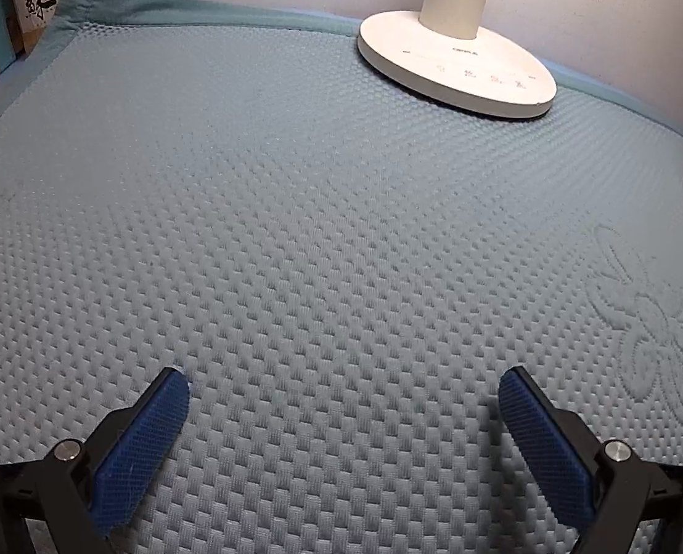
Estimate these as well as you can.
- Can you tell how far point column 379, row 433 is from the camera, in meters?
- about 0.108 meters
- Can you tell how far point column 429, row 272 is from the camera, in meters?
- about 0.142 meters
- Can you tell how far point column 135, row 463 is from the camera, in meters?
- about 0.072 meters
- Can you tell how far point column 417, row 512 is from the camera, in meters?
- about 0.095 meters
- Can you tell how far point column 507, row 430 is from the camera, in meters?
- about 0.111 meters
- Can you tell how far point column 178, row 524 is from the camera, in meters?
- about 0.086 meters
